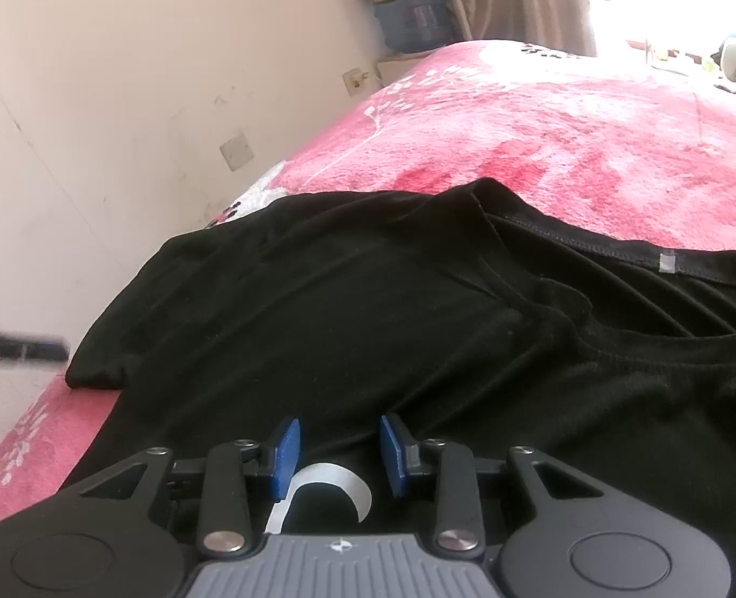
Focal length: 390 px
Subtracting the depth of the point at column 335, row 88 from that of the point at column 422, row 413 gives -109 cm.
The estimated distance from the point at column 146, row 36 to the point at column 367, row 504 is 113 cm.
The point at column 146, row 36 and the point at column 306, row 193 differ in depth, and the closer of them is the point at column 306, row 193.
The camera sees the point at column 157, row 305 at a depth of 25 cm.
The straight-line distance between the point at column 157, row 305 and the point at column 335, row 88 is 123 cm.
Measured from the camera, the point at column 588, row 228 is 21 cm away.
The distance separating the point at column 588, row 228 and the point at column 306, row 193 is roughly 20 cm.
